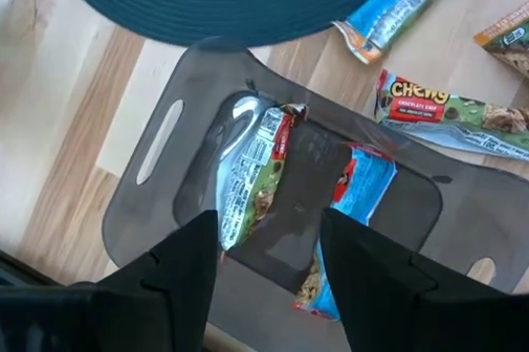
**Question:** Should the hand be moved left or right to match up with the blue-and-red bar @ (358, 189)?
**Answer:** right

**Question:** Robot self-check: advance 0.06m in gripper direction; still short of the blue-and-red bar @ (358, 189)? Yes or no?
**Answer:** Yes.

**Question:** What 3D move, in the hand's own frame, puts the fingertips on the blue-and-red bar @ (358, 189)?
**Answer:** Right 0.065m / down 0.031m / forward 0.101m.

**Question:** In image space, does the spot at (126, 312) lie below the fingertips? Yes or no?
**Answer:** Yes.

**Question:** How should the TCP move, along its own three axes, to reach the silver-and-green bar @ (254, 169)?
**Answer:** Left 0.002m / down 0.020m / forward 0.108m.

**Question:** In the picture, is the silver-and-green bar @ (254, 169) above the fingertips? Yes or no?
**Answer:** Yes.

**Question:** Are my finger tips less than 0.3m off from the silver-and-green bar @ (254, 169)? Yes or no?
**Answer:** Yes.

